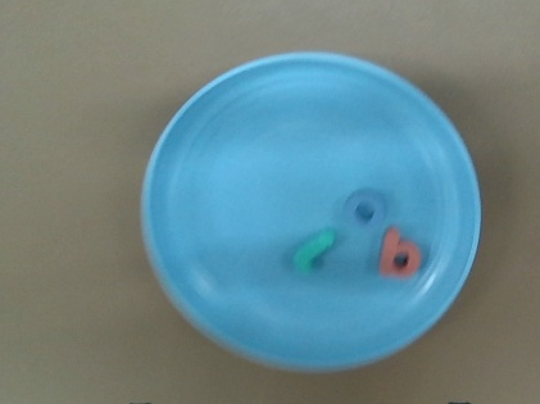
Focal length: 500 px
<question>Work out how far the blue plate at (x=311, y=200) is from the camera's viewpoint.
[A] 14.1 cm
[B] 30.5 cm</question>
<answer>B</answer>
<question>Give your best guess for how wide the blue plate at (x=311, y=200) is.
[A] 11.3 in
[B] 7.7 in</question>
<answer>B</answer>
